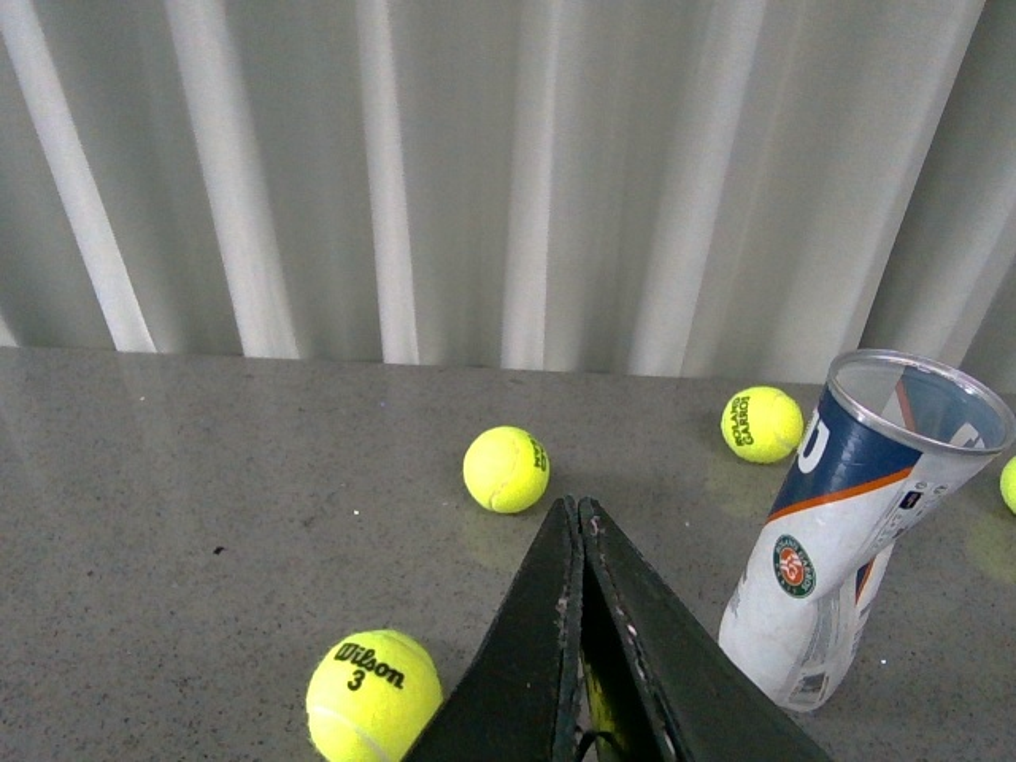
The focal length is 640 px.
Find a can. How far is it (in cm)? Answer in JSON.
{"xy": [802, 607], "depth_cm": 31.7}
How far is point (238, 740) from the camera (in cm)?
34.0
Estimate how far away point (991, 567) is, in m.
0.485
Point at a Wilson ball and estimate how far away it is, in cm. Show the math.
Pixel: (505, 467)
Edges: (462, 469), (548, 469)
Apparent span = 548 - 462 = 86 px
True span: about 6.6 cm
Distance from the camera = focal length * true span / apparent span = 640 * 6.6 / 86 = 49.1 cm
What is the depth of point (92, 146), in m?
0.571
